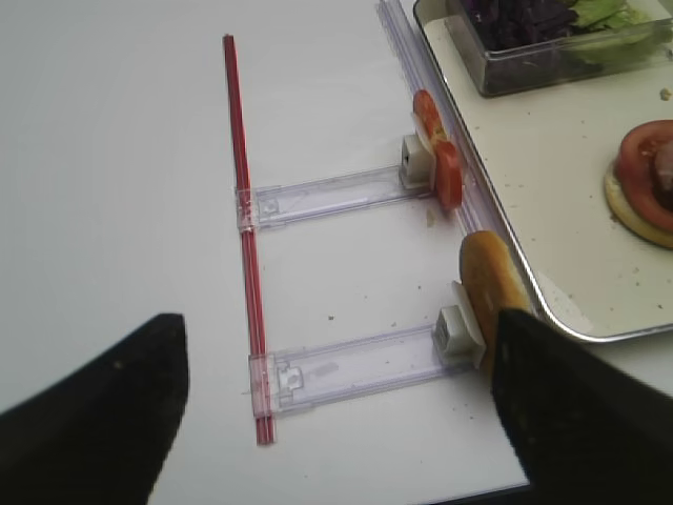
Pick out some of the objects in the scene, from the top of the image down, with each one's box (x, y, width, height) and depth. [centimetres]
clear plastic container: [446, 0, 227, 97]; 43.6 cm
purple lettuce: [464, 0, 113, 50]; 47.5 cm
white metal tray: [414, 0, 259, 342]; 41.3 cm
green lettuce: [589, 5, 63, 26]; 48.7 cm
green lettuce: [573, 28, 100, 38]; 44.0 cm
red rod: [223, 35, 51, 410]; 31.5 cm
tomato slice: [413, 89, 35, 57]; 37.4 cm
tomato slice: [615, 120, 58, 113]; 37.3 cm
white plastic block: [401, 135, 33, 53]; 37.7 cm
tomato slice: [434, 141, 29, 69]; 35.0 cm
clear plastic rod: [237, 165, 192, 65]; 40.9 cm
bread bun: [604, 167, 69, 81]; 37.3 cm
bread bun: [460, 231, 71, 146]; 26.8 cm
clear plastic rod: [249, 325, 226, 93]; 33.1 cm

